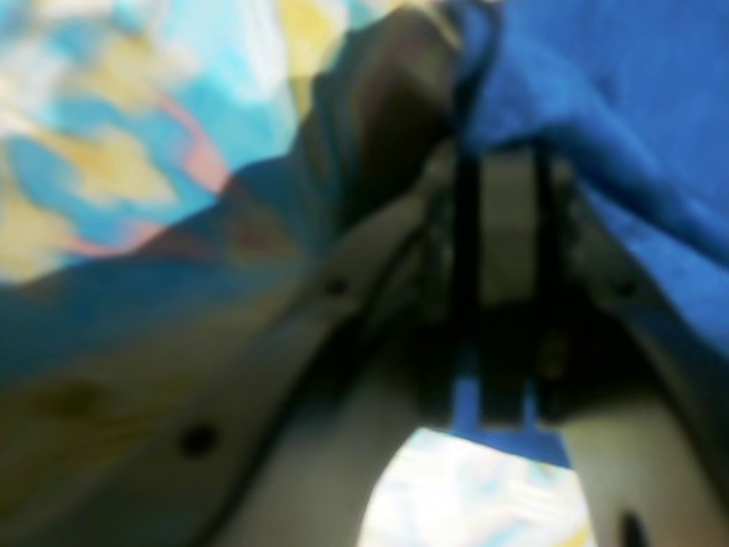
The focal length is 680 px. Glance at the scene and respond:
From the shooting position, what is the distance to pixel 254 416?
70 mm

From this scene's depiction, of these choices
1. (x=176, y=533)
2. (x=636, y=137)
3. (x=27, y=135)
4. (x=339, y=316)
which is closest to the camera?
(x=176, y=533)

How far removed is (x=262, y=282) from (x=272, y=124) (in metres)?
0.030

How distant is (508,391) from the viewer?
3.88 inches

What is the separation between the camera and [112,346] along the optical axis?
0.130m

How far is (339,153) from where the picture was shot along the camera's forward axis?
0.133 meters

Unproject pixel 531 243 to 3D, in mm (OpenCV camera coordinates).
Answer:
(24, -4, 96)

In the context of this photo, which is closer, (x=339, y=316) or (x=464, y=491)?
(x=339, y=316)

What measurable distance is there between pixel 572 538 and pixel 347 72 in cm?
13.3

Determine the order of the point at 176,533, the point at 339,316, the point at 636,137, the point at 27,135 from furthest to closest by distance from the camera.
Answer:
the point at 636,137 → the point at 27,135 → the point at 339,316 → the point at 176,533

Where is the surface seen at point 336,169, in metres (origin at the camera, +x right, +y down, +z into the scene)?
(-0.005, -0.020, 0.133)

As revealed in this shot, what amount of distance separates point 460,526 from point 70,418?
88mm

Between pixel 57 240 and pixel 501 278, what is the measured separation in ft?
0.252

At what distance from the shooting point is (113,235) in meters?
0.128

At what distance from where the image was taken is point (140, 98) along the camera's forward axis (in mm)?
126

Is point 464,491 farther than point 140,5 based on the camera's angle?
Yes

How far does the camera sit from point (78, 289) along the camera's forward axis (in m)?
0.127

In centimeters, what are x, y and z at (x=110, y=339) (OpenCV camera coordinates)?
(-4.3, 1.1, 13.0)

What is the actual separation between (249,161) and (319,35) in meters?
0.029

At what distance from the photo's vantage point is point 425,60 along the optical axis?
0.433 ft

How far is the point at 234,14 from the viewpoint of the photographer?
5.07 inches

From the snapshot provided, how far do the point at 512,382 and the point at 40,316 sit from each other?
8.1cm
